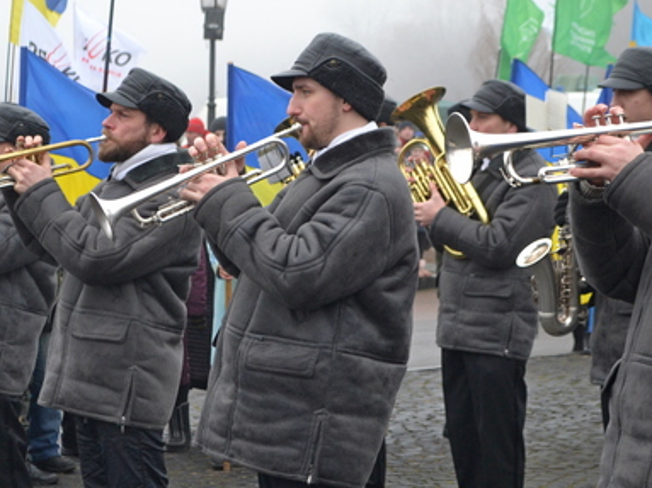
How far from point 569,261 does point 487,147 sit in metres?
3.69

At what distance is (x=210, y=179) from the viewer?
4.30m

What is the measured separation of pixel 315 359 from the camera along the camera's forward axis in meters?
4.13

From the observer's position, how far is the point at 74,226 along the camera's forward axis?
5.21m

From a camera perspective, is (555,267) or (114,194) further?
(555,267)

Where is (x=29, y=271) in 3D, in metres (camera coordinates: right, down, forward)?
(-1.39, 0.13, 6.48)

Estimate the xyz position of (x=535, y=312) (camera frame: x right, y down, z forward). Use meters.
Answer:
(1.04, 0.34, 6.91)

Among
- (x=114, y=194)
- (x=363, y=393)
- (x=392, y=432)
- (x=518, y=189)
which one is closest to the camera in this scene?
(x=363, y=393)

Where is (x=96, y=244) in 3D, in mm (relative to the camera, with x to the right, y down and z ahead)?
(-856, 0, 5146)

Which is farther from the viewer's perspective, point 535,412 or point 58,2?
point 58,2

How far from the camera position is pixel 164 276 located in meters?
5.39

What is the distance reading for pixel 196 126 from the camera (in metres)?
11.8

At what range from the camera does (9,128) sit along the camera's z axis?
6251mm

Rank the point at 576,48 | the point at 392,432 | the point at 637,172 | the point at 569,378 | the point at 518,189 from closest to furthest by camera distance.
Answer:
the point at 637,172
the point at 518,189
the point at 392,432
the point at 569,378
the point at 576,48

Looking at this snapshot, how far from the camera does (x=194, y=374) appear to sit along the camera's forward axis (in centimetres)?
985

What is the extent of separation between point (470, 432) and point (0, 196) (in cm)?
251

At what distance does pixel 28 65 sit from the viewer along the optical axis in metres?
8.90

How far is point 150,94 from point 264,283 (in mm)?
1606

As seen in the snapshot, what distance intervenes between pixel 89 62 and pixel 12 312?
8.46m

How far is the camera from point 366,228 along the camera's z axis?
4.11m

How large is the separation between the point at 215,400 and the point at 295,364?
0.36 metres

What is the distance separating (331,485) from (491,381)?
274 cm

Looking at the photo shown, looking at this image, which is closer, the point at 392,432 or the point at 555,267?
the point at 555,267
